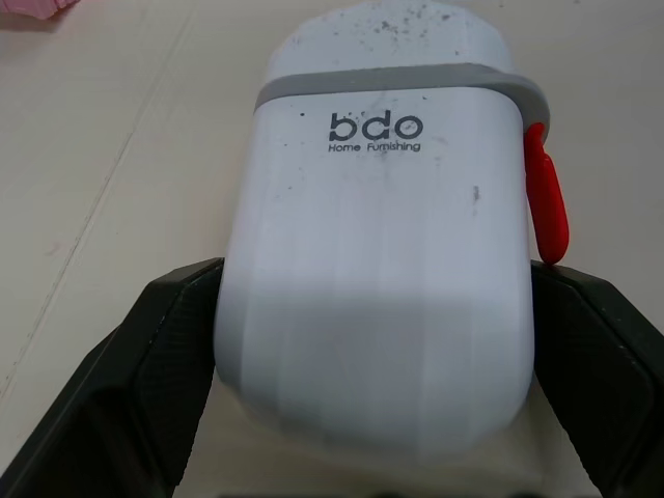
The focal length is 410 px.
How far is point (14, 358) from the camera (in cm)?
11.4
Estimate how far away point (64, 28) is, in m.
0.192
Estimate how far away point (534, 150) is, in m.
0.094
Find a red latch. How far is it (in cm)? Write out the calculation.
Location: (548, 202)
Endpoints: (531, 125), (558, 262)
Size in the image = sqrt((558 - 531)^2 + (262 - 125)^2) = 140 px
Real size ≈ 3.2 cm
Depth = focal length * real size / size in the image = 410 * 3.2 / 140 = 9.4 cm
